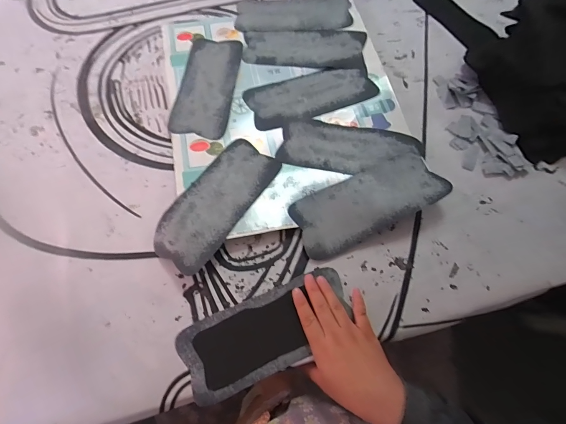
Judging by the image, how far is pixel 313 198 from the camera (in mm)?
503

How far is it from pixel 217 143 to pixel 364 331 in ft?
1.201

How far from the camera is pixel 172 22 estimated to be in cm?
66.6

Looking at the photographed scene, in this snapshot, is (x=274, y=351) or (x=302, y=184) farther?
(x=302, y=184)

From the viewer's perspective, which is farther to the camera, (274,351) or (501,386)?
(501,386)

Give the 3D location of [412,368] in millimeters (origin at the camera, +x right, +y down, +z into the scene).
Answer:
(234, 283, 593)

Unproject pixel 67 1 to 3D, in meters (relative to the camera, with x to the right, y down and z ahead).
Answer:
(-0.456, -0.445, 0.693)

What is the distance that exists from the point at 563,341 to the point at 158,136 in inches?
48.61

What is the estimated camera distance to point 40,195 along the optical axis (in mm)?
501

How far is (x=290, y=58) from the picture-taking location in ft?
2.080

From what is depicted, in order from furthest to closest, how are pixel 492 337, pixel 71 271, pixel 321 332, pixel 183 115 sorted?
1. pixel 492 337
2. pixel 183 115
3. pixel 71 271
4. pixel 321 332

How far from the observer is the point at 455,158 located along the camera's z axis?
55.2 cm

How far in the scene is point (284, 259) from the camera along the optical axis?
47.8cm

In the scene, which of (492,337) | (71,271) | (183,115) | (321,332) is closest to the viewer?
(321,332)

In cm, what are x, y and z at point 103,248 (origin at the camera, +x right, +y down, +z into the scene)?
(-26.0, 5.2, 47.5)

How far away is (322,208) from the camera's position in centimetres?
49.4

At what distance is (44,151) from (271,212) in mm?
388

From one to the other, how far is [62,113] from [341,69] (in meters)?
0.505

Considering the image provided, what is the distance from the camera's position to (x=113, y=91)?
1.943ft

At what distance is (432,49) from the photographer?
0.658 metres

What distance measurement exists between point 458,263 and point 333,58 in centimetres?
43.2

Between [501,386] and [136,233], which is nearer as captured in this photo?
[136,233]

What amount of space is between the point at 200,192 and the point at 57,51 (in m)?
0.434
